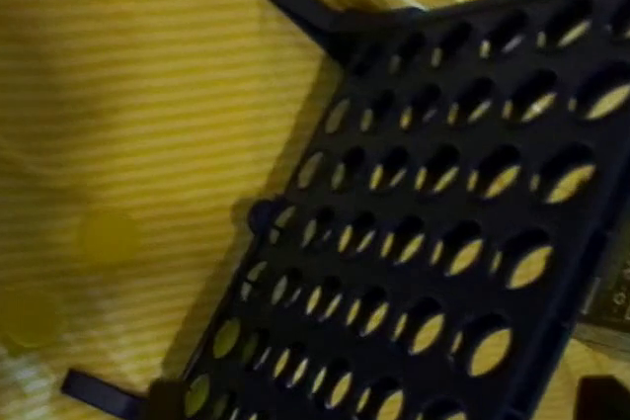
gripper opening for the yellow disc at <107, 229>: 0.034 m
